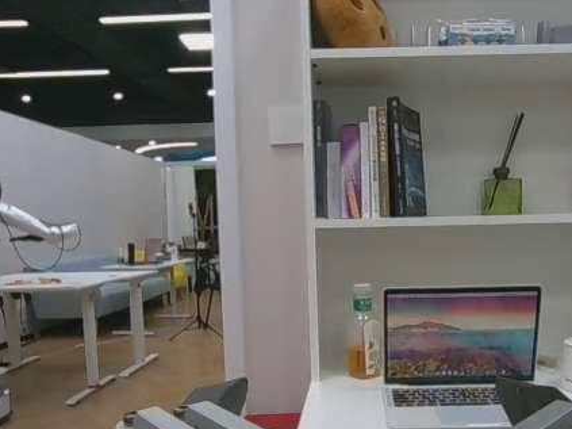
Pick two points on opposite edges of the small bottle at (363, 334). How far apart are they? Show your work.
True span ≈ 19.9 cm
Edges: (363, 284), (363, 378)
Span in the image = 378 - 284 = 94 px
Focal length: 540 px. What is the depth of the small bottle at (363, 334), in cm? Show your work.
Distance = focal length * true span / span in the image = 540 * 19.9 / 94 = 114.3 cm
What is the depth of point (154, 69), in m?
6.386
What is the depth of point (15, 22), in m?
6.003
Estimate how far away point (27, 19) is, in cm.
583.8
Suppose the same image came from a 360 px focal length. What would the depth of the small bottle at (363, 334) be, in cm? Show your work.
Distance = focal length * true span / span in the image = 360 * 19.9 / 94 = 76.2 cm
